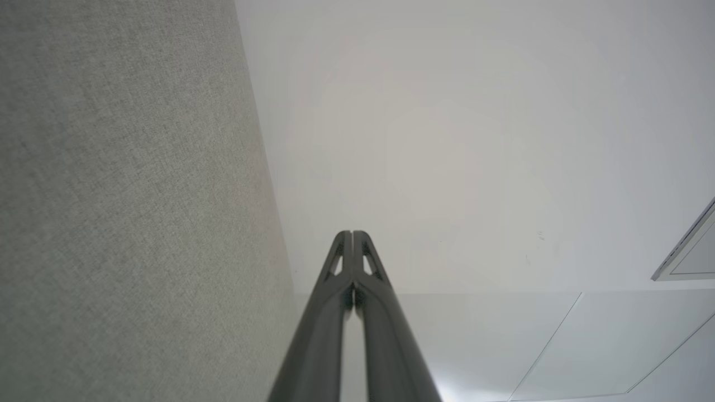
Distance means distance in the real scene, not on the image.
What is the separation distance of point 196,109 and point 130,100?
0.214 ft

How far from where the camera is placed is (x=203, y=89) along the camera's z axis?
0.23 m

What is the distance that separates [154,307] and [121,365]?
3.4 centimetres

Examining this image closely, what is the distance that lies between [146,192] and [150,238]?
0.03 metres

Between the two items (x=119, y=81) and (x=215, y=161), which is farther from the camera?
(x=215, y=161)

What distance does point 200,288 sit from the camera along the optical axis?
0.22 meters

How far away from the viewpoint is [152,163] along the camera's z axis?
6.73 inches

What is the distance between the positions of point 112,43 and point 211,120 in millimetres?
99

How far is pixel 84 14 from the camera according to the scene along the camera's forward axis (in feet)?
0.42

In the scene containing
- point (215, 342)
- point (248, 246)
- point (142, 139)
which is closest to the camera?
point (142, 139)

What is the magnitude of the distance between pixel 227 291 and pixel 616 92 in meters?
0.60

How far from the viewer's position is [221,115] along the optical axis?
25.9cm

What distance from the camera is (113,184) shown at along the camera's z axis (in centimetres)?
14.4

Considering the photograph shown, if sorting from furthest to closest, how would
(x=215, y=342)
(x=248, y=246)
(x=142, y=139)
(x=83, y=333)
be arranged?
(x=248, y=246), (x=215, y=342), (x=142, y=139), (x=83, y=333)

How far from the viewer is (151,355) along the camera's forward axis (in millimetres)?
167

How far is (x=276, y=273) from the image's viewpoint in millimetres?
417

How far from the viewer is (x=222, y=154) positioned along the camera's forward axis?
0.26 m

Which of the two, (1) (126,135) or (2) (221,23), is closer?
(1) (126,135)

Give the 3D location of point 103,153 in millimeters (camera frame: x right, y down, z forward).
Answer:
(-133, -19, 138)

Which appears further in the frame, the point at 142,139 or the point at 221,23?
the point at 221,23

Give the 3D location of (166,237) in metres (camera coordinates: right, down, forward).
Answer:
(-0.129, 0.032, 0.181)

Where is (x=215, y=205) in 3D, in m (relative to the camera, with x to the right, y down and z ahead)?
(-0.126, 0.014, 0.242)

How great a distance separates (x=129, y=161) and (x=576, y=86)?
0.55 meters
